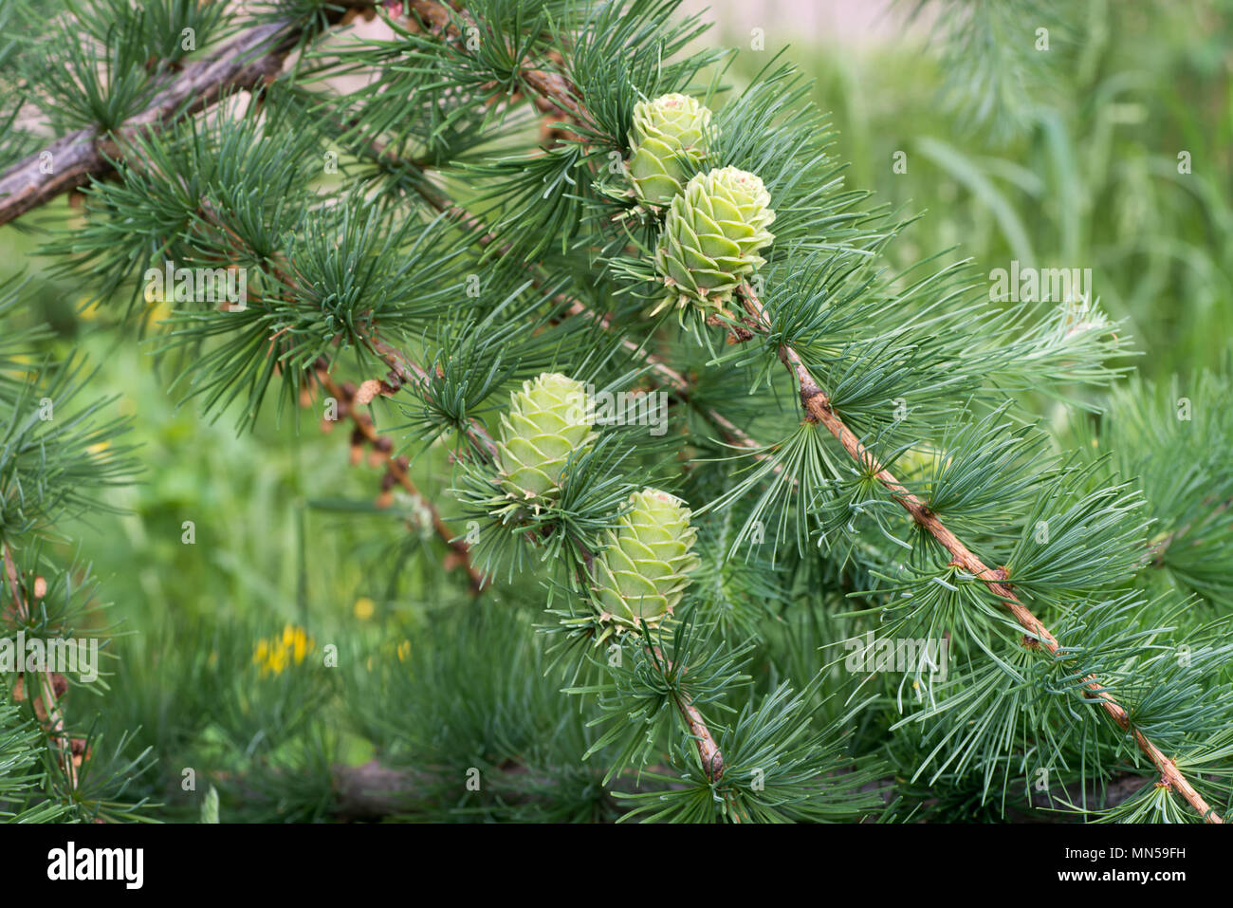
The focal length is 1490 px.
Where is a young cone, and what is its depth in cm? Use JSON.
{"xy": [714, 236], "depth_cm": 29.2}
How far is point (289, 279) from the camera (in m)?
0.331
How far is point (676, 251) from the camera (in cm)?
29.6
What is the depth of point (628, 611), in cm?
30.3
